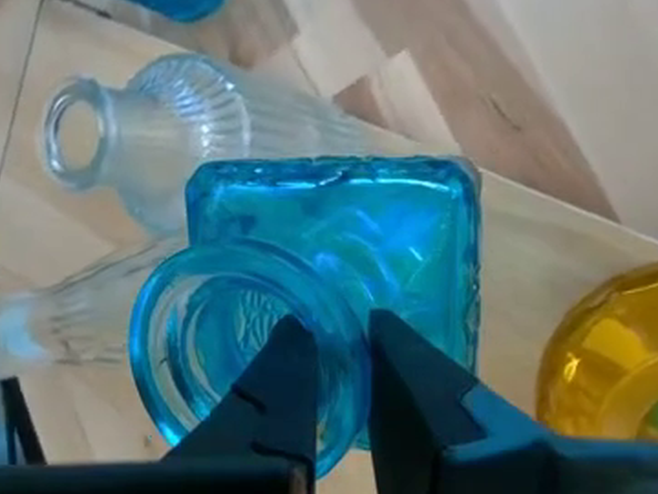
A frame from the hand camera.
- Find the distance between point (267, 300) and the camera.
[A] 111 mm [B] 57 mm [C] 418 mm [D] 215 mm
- A
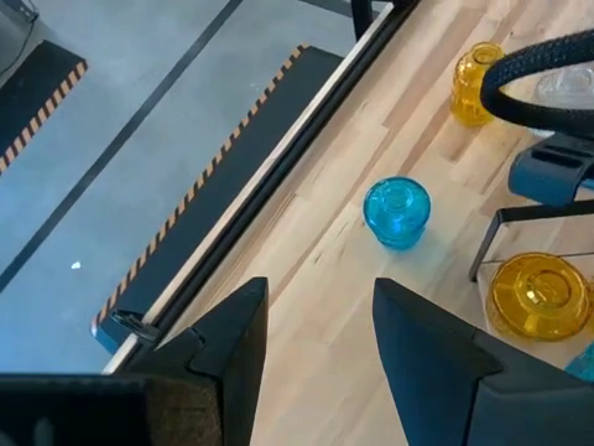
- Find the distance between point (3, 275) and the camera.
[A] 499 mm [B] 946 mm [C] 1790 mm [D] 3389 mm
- C
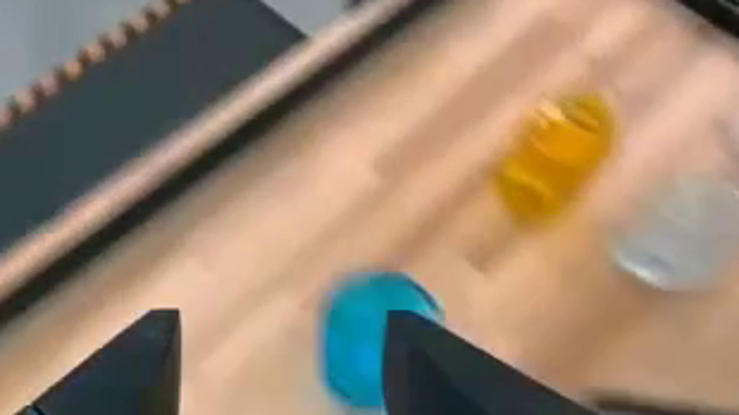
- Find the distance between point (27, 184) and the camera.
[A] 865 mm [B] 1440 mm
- B
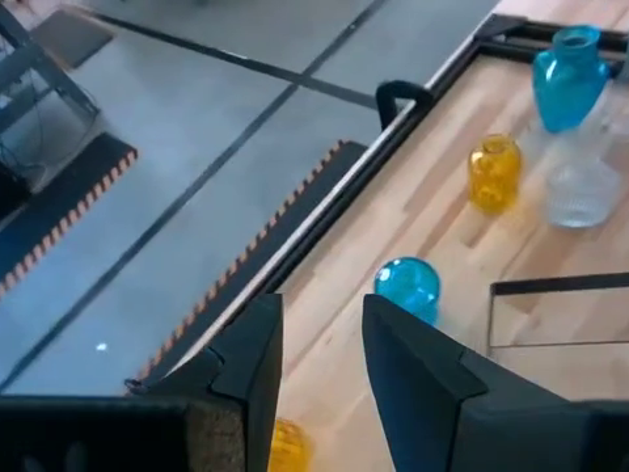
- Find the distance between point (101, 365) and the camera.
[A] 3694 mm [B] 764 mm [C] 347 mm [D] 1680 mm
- D
